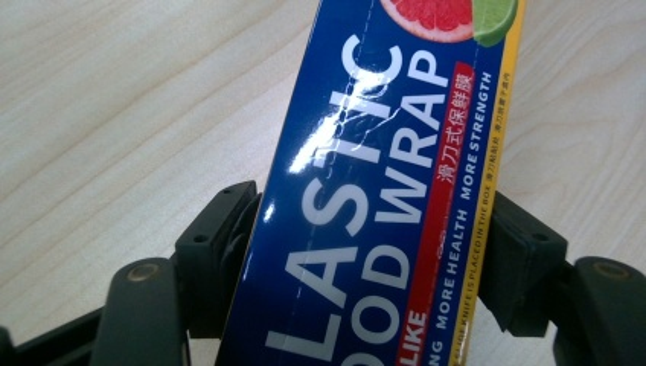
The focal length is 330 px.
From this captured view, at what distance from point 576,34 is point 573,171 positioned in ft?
0.204

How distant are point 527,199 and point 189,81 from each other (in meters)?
0.140

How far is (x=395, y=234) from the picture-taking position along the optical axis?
6.2 centimetres

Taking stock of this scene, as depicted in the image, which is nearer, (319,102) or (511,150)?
(319,102)

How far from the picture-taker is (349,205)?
6.2 cm

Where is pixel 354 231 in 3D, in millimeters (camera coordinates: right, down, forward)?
(6, 9, 62)

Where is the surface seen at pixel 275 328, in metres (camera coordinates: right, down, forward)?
(-0.008, 0.025, 0.058)

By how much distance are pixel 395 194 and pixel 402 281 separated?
0.053ft

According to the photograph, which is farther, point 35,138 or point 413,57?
point 35,138

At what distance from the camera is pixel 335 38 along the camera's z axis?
69 millimetres

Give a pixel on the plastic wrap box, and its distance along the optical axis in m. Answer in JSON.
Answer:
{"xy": [366, 206], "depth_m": 0.062}

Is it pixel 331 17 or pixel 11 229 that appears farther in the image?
pixel 11 229

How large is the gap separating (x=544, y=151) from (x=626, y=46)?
0.067m

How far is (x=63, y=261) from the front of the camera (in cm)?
10.7

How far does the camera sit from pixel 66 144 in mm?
112

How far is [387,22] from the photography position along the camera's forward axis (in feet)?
0.229

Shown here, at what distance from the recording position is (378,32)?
0.069 m

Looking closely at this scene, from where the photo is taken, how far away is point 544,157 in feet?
0.448
